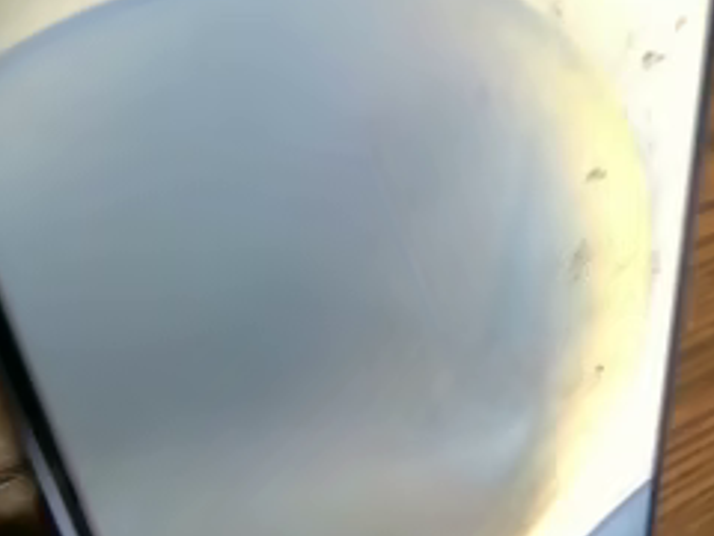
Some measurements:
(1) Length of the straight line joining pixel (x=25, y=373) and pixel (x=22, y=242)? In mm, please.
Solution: The vector from pixel (x=25, y=373) to pixel (x=22, y=242) has a length of 11 millimeters.
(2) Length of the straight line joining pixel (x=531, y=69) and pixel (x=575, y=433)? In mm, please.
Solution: The vector from pixel (x=531, y=69) to pixel (x=575, y=433) has a length of 51 millimeters.
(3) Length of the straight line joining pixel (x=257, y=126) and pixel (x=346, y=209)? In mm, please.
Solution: The vector from pixel (x=257, y=126) to pixel (x=346, y=209) has a length of 12 millimeters.
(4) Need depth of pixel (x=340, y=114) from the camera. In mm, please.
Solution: The camera sees pixel (x=340, y=114) at a depth of 79 millimeters.
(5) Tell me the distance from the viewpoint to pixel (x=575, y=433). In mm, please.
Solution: The distance between the lens and pixel (x=575, y=433) is 120 millimeters.
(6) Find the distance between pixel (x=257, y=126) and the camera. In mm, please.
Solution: Along the camera's viewing axis, pixel (x=257, y=126) is 75 millimeters out.
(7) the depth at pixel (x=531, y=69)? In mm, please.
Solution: Pixel (x=531, y=69) sits 89 millimeters from the camera.
